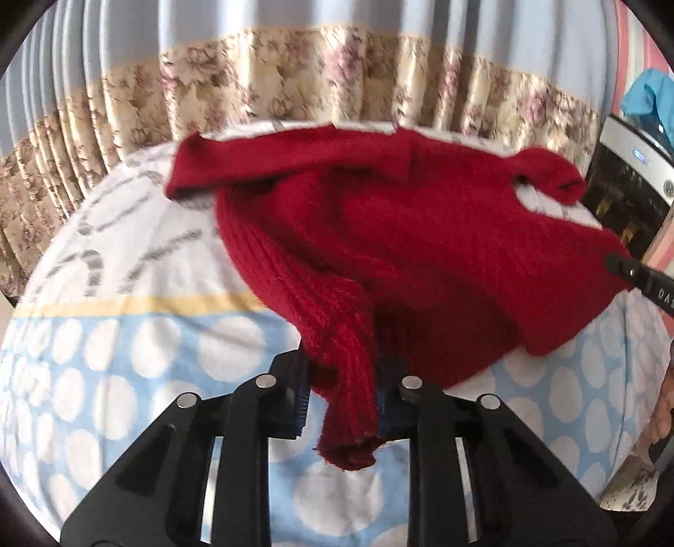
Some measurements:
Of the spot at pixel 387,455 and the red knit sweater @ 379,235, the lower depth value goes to the spot at pixel 387,455.
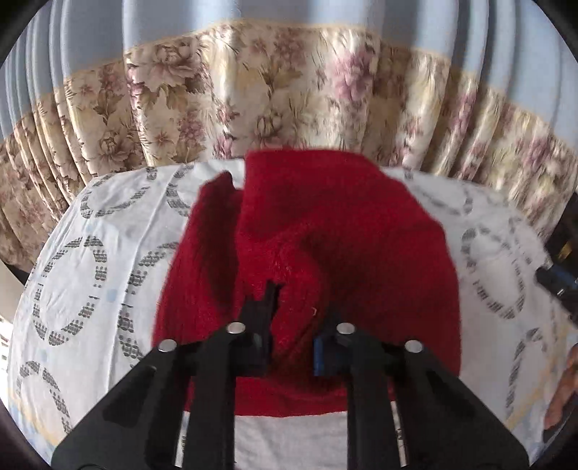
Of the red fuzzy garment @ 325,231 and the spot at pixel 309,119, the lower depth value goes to the red fuzzy garment @ 325,231.
